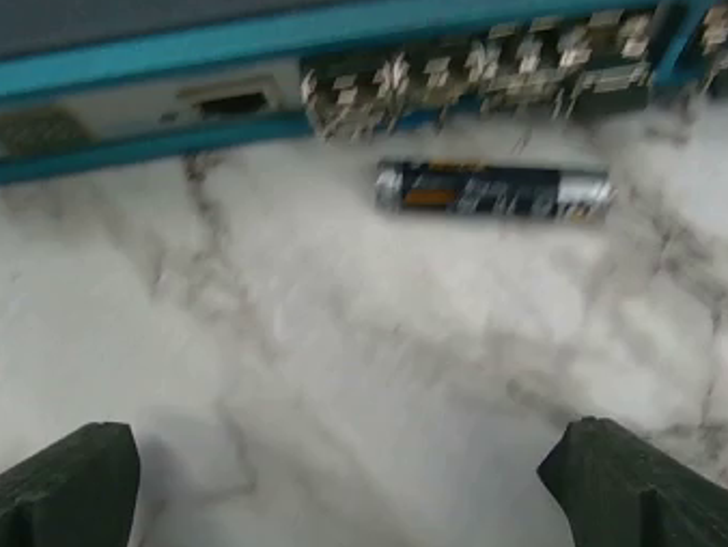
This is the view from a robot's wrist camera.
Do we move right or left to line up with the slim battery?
right
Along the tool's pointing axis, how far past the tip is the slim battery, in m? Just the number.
0.04
